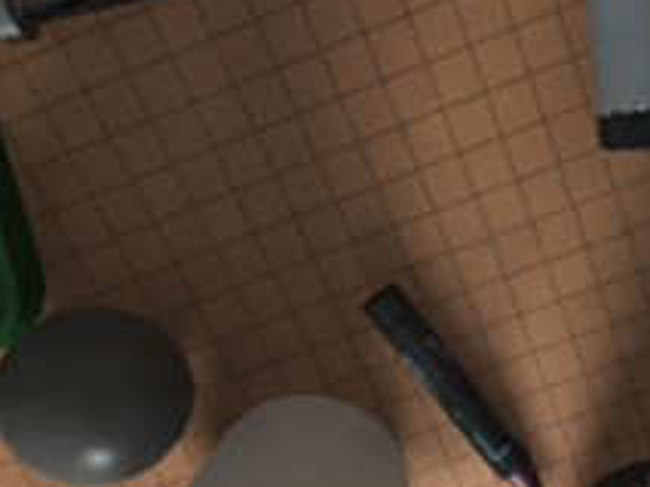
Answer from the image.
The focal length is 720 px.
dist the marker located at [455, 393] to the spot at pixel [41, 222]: 5.8 inches
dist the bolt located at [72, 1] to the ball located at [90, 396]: 4.5 inches
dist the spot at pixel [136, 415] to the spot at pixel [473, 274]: 4.5 inches
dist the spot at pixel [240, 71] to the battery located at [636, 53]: 4.8 inches
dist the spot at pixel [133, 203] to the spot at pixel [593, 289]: 6.2 inches
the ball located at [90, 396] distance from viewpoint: 8.6 inches
